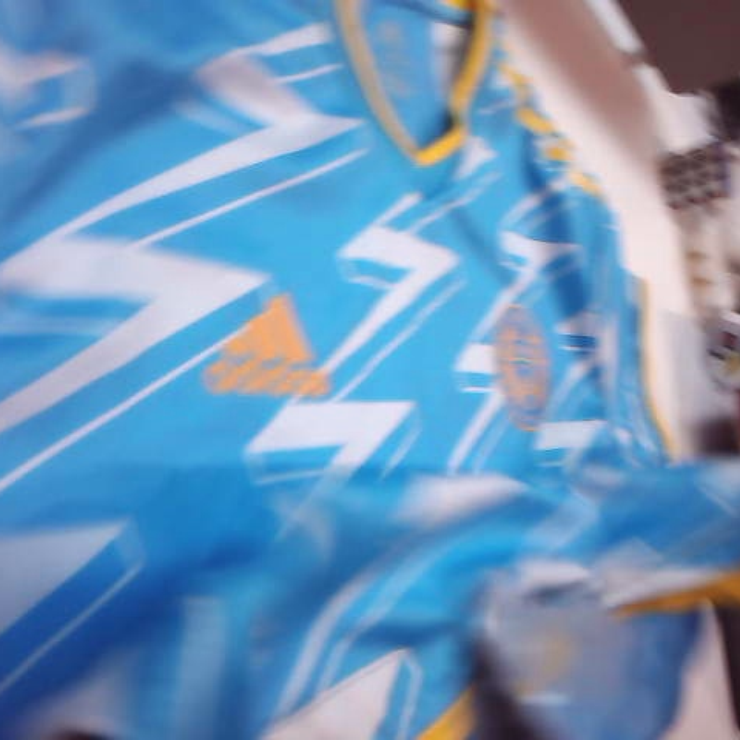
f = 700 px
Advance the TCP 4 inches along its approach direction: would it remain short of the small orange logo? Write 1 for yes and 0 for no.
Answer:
1
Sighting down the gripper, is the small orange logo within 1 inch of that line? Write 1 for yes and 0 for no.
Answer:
0
